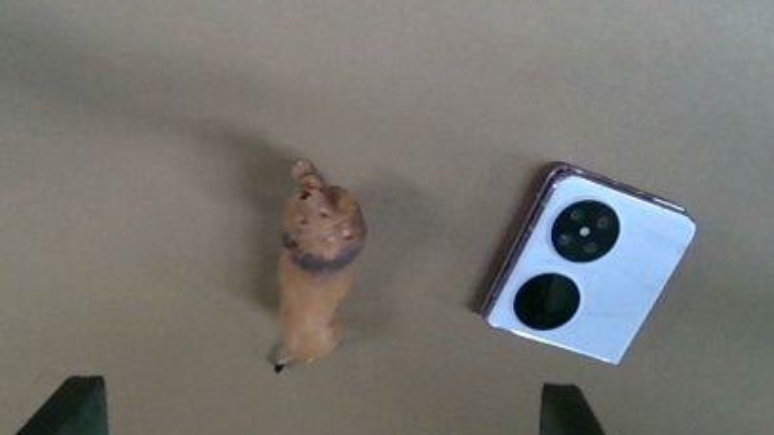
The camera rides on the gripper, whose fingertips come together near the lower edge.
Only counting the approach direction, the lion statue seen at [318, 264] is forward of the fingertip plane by 11.1 centimetres.
